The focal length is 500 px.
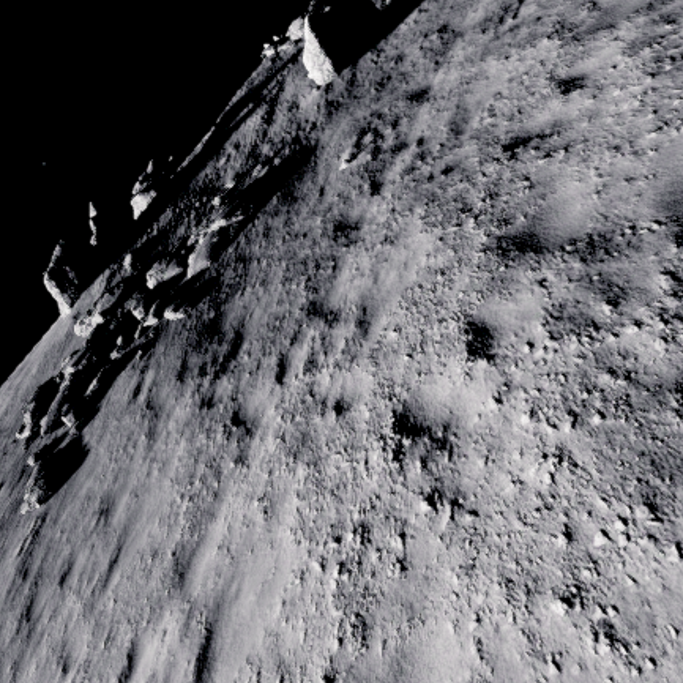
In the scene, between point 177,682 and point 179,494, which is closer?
point 177,682

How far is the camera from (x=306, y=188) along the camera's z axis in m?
12.8

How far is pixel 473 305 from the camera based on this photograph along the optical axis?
16.6ft

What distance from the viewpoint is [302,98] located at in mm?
17134

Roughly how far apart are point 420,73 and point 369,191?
434cm

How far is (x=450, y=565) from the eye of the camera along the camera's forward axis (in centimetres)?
364

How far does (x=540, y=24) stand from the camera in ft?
27.2

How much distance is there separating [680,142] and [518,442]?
3006mm

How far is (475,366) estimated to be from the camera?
4532 millimetres

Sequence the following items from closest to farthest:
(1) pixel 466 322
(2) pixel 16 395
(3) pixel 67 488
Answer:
(1) pixel 466 322 < (3) pixel 67 488 < (2) pixel 16 395

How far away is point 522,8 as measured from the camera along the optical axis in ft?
30.9

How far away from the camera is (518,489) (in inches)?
139

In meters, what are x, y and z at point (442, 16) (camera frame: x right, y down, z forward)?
(2.84, -9.15, 13.19)

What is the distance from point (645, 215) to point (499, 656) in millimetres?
3367

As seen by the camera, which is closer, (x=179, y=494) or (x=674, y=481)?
(x=674, y=481)

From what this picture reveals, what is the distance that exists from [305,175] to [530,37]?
22.1 ft

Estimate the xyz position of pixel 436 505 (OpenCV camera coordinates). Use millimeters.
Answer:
(728, 1229, 4037)

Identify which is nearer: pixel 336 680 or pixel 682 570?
pixel 682 570

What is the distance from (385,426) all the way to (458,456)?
111 centimetres

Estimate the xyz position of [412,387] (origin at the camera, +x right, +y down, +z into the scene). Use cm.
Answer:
(71, 43, 513)

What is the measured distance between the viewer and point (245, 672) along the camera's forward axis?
4741 millimetres

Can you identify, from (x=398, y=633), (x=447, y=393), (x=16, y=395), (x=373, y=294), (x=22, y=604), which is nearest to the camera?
(x=398, y=633)

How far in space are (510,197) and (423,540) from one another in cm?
389
